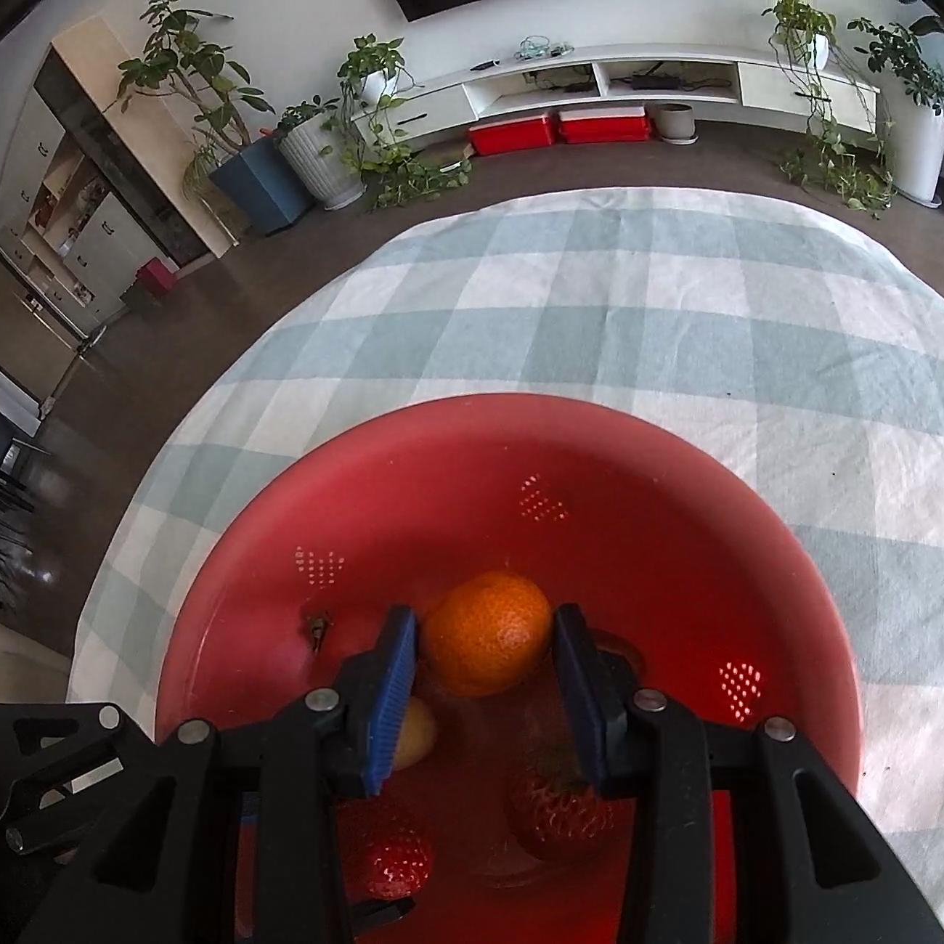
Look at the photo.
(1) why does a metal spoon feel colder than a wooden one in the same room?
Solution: Metal conducts heat away from your hand faster than wood does.
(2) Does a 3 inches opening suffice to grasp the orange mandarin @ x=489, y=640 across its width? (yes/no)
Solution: Yes
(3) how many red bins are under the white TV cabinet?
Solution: Two red bins
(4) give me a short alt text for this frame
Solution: A black gripper with blue pads holds an orange fruit over a red bowl on a checkered tablecloth.
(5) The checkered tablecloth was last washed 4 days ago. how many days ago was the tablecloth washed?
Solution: It was washed 4 days ago.
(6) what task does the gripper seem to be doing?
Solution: It seems to be picking fruit out of a bowl or placing it in.
